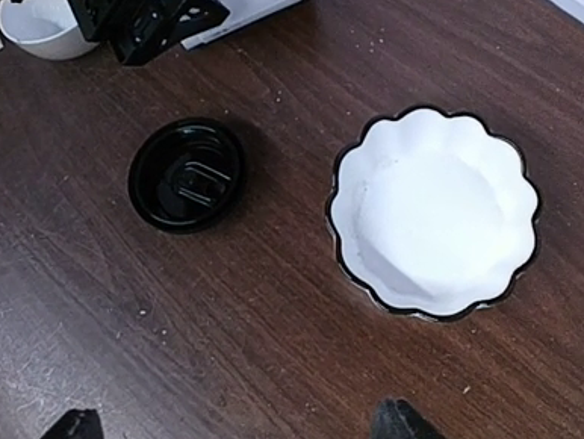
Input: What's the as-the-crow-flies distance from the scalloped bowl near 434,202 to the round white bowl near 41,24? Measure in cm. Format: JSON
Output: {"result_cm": 37.7}
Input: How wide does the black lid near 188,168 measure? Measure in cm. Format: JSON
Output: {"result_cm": 8.6}
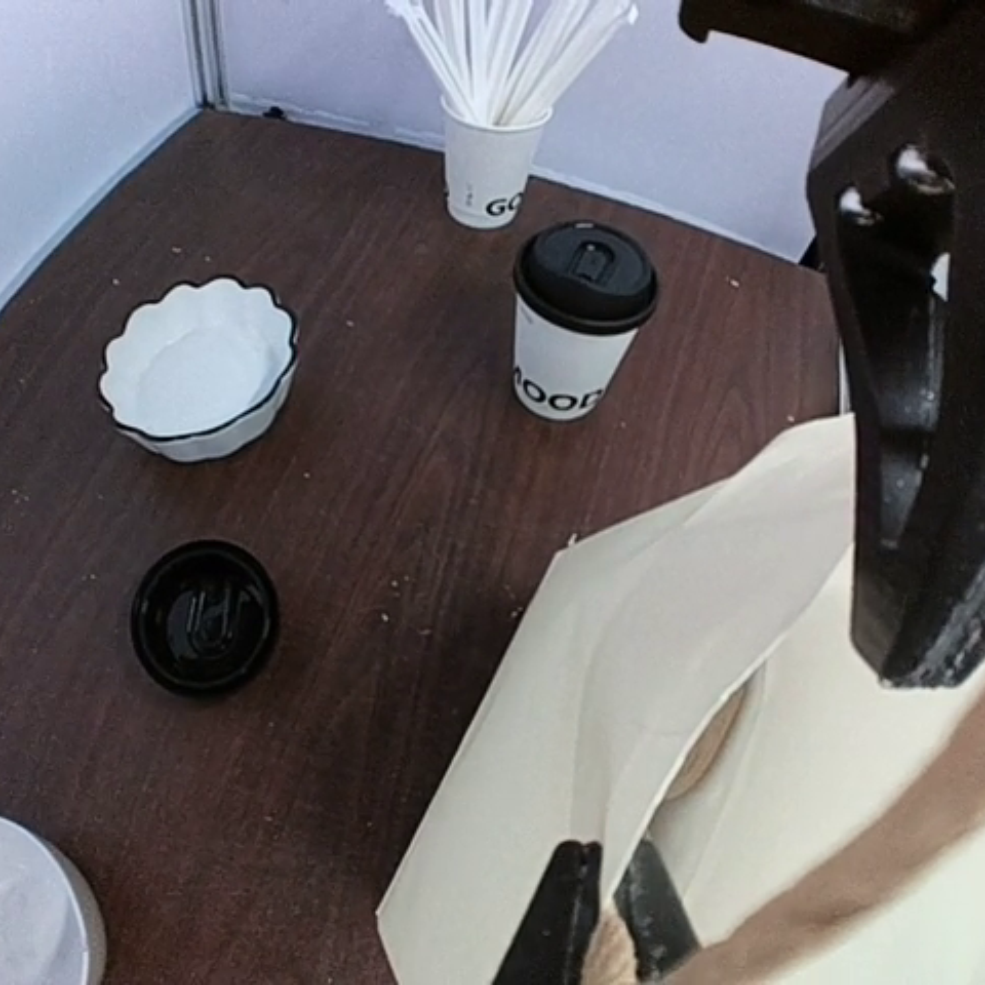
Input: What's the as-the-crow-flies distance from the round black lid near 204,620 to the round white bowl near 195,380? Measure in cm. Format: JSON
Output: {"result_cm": 17.4}
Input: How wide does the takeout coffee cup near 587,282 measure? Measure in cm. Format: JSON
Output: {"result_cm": 7.6}
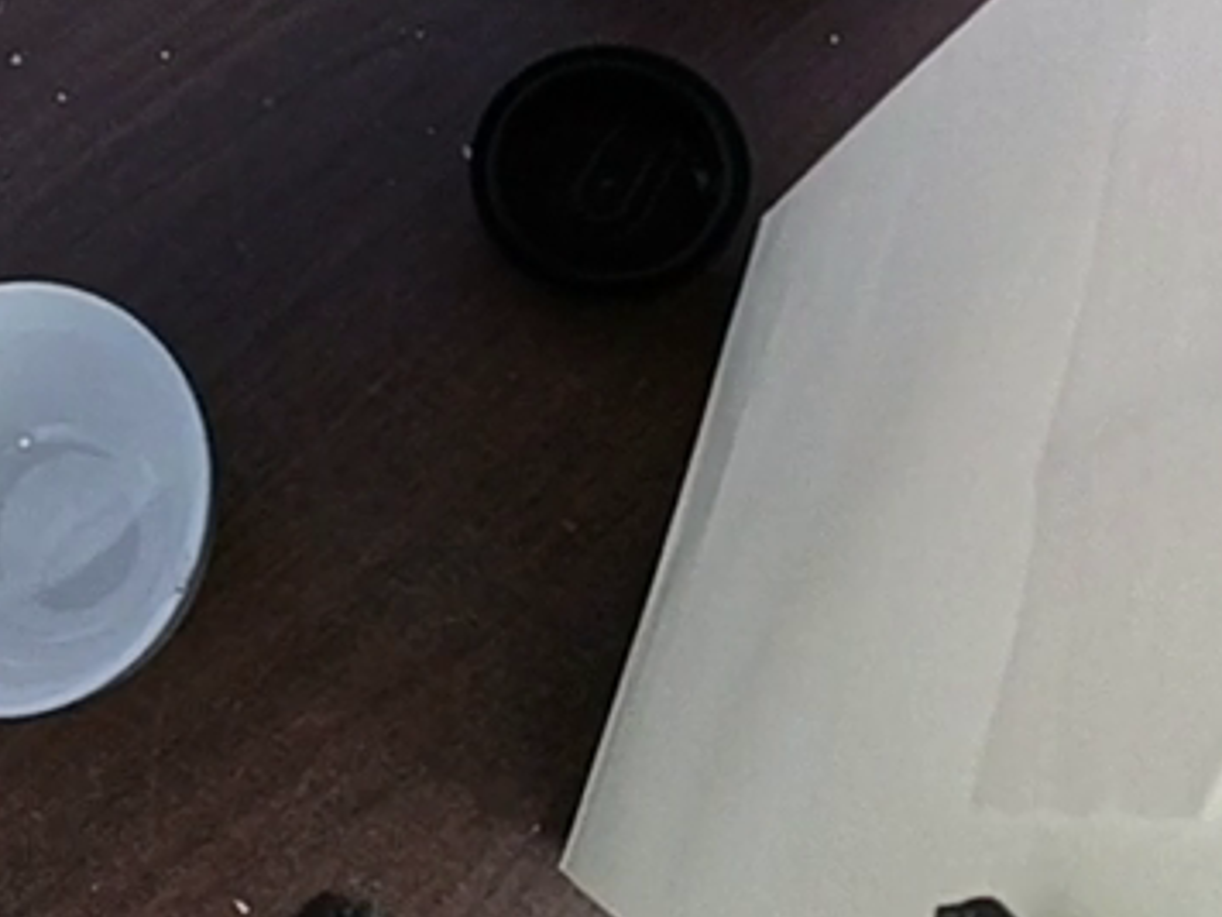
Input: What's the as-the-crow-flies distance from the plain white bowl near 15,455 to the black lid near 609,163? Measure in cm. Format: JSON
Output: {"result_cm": 21.1}
